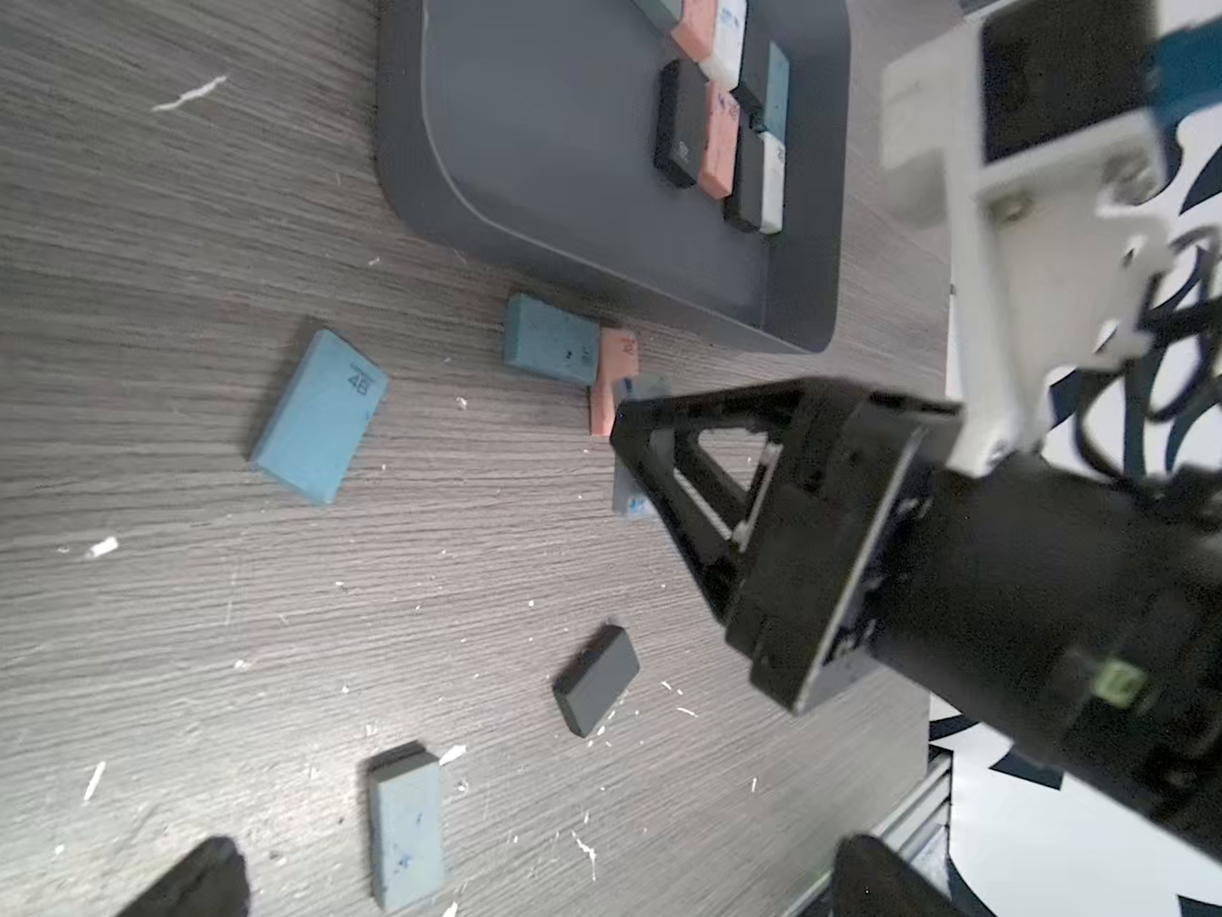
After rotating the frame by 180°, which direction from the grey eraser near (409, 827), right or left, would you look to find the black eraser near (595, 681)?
left
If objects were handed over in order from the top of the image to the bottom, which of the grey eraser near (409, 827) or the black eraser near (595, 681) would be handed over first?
the black eraser
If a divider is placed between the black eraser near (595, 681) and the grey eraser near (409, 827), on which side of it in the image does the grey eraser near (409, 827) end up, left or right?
left
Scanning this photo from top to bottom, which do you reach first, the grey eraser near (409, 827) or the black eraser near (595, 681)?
the black eraser
